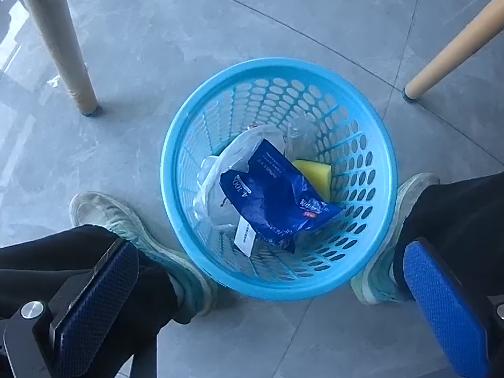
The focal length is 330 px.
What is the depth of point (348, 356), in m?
0.566
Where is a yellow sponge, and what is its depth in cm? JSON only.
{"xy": [314, 171], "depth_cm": 44.5}
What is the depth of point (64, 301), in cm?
7.4
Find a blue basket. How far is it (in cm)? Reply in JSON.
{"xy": [258, 91], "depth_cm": 41.6}
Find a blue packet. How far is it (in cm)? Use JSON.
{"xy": [272, 195], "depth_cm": 41.5}
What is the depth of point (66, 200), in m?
0.511
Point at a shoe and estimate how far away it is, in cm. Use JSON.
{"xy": [373, 285], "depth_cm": 53.7}
